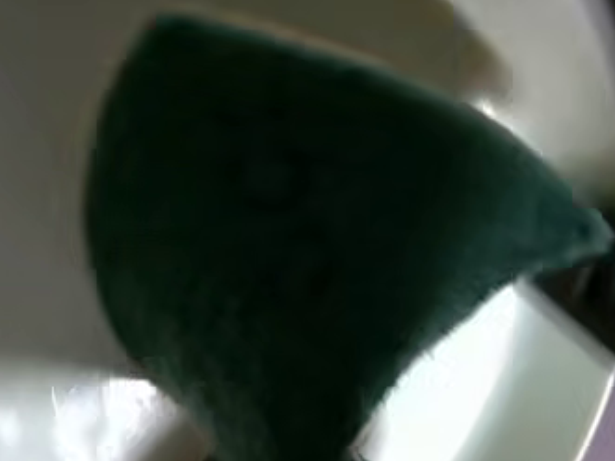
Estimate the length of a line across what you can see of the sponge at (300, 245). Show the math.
Actual span ≈ 5.6 cm
Opposite edges: (122, 67), (413, 359)
Span in pixels = √((413 - 122)² + (359 - 67)²) = 412 px
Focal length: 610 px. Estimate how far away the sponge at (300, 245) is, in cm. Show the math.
Depth = focal length × actual span / span in pixels = 610 × 5.6 / 412 = 8.3 cm
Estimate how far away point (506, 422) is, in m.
0.135
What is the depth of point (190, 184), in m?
0.080
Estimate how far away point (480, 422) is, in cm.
13.7
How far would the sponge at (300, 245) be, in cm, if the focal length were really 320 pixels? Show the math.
Depth = focal length × actual span / span in pixels = 320 × 5.6 / 412 = 4.3 cm
